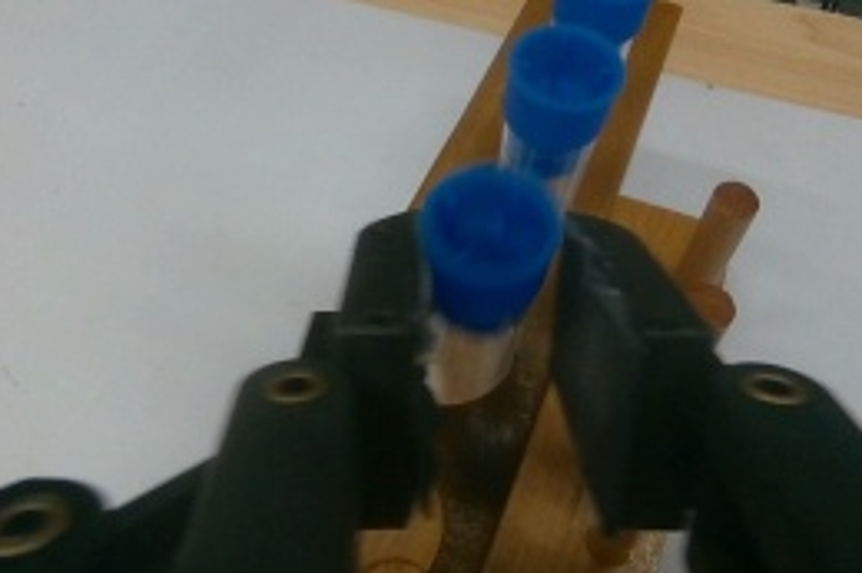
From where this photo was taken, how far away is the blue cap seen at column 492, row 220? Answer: Approximately 8.1 centimetres.
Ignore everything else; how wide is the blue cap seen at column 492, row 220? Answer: Approximately 1.4 centimetres.
